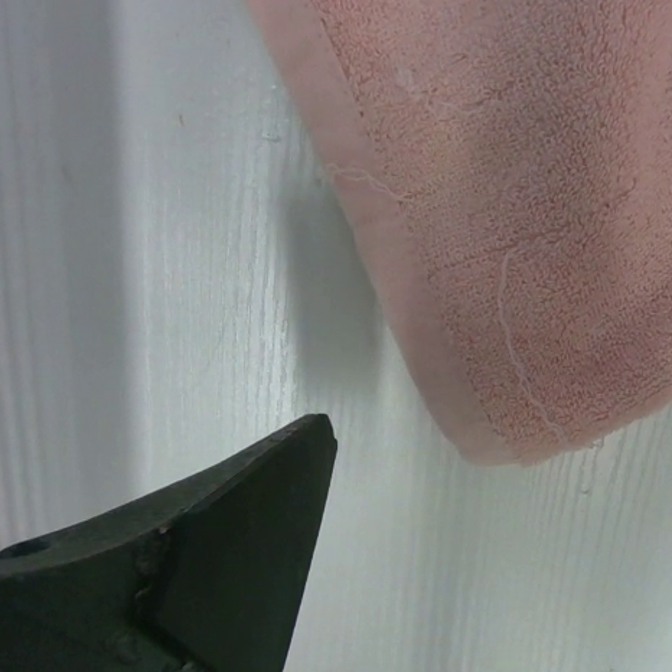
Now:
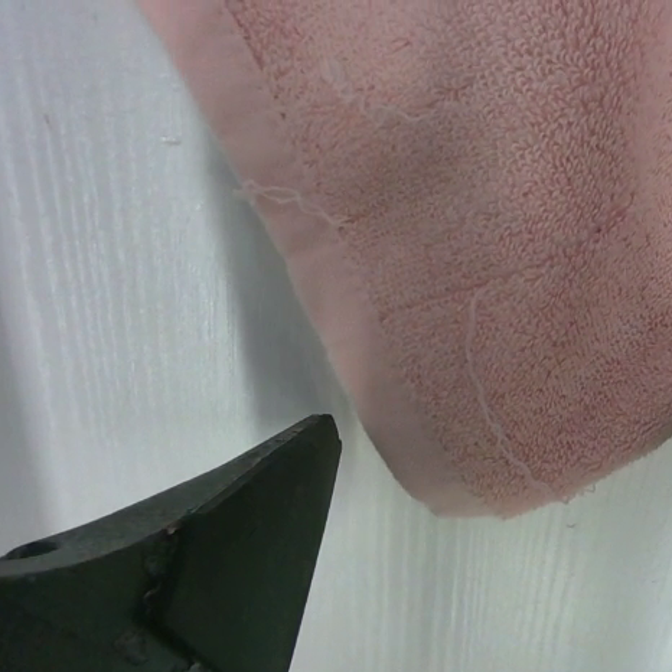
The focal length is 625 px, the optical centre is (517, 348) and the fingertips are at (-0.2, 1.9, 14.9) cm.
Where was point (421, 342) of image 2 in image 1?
[461, 294]
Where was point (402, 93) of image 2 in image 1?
[458, 93]
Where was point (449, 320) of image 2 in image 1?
[485, 275]
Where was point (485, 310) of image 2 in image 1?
[514, 266]
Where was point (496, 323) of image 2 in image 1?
[523, 277]
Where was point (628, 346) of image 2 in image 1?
[633, 314]
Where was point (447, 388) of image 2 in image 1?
[480, 333]
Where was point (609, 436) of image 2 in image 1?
[615, 389]
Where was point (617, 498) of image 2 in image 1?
[626, 465]
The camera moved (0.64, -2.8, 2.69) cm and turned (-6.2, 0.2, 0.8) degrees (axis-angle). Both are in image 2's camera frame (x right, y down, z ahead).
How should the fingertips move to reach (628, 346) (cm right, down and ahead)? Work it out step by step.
Match in image 1: (633, 314)
Lens distortion: small
With the camera's turn undone = (633, 314) rotated by (6.2, -0.2, -0.8) degrees = (631, 244)
Parallax in y = 244 - 346 = -102 px
Pixels from centre = 244 - 348 = -104 px
Depth = (focal length · move down - pixels from centre · move ahead) / parallax = (625 · (-2.8) - (-104) · 2.69) / (-102) = (-1750 - (-279.76)) / (-102) = -1470.24 / (-102) = 14.4 cm
Right of the camera = (x - centre x) · depth / focal length = (628 - 517) · 14.4 / 625 = 2.6 cm
Down from the camera = (y - centre y) · depth / focal length = (346 - 348) · 14.4 / 625 = 0.0 cm
Offset = (right, down, depth) - fingertips = (2.6, 0.0, 14.4) - (-0.2, 1.9, 14.9) = (2.8, -1.9, -0.5) cm
Between the fingers? maybe
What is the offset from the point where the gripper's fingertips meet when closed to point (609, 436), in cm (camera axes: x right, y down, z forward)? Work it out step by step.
Match in image 1: (615, 389)
Lens distortion: small
With the camera's turn undone = (615, 389) rotated by (6.2, -0.2, -0.8) degrees = (613, 320)
Parallax in y = 320 - 436 = -116 px
Pixels from centre = 320 - 348 = -28 px
Depth = (focal length · move down - pixels from centre · move ahead) / parallax = (625 · (-2.8) - (-28) · 2.69) / (-116) = (-1750 - (-75.32)) / (-116) = -1674.68 / (-116) = 14.4 cm
Right of the camera = (x - centre x) · depth / focal length = (609 - 517) · 14.4 / 625 = 2.1 cm
Down from the camera = (y - centre y) · depth / focal length = (436 - 348) · 14.4 / 625 = 2.0 cm
Offset = (right, down, depth) - fingertips = (2.1, 2.0, 14.4) - (-0.2, 1.9, 14.9) = (2.3, 0.1, -0.5) cm
Between the fingers? maybe
